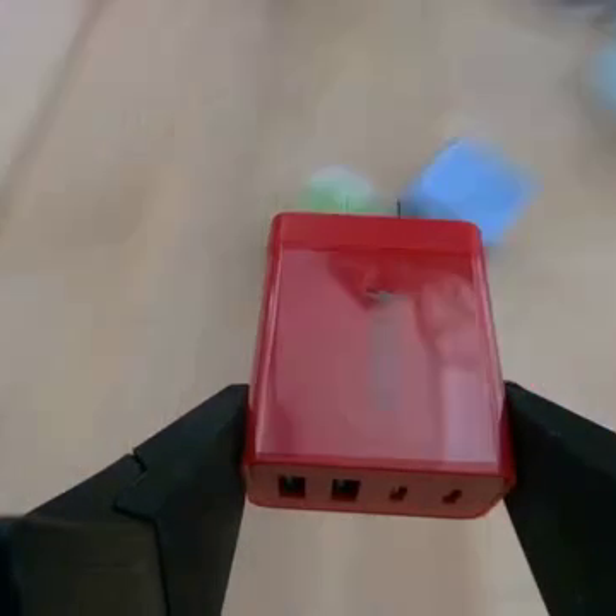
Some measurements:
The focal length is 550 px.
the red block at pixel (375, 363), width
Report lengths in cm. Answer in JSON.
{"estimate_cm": 4.1}

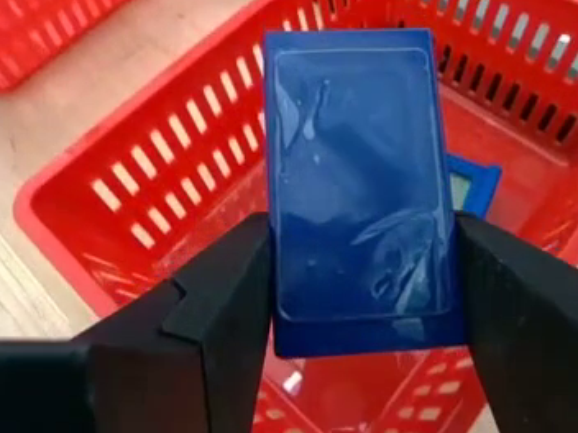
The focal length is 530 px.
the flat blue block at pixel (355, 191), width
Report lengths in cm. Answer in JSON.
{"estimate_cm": 3.3}

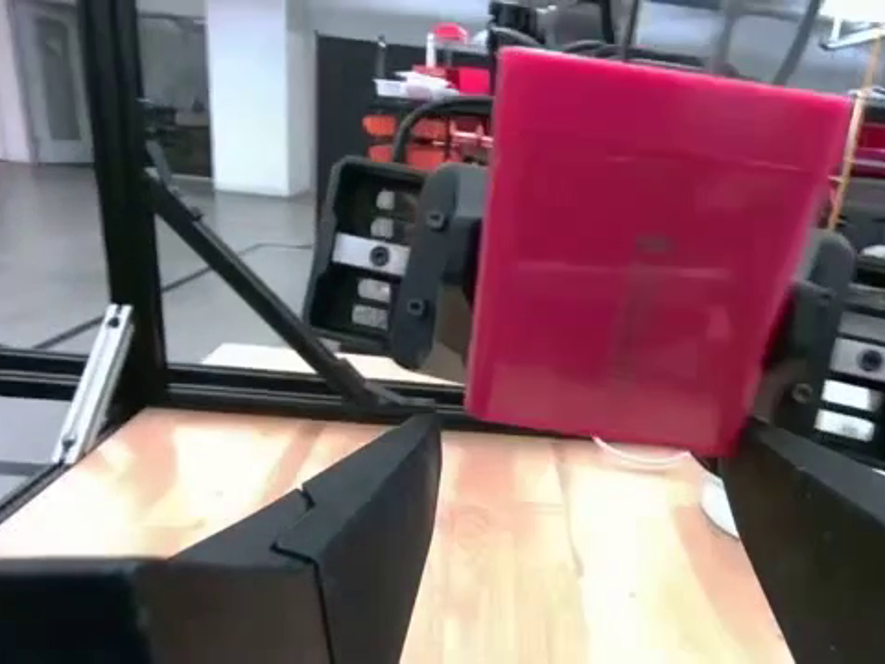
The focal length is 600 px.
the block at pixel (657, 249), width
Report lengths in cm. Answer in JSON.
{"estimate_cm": 4.4}

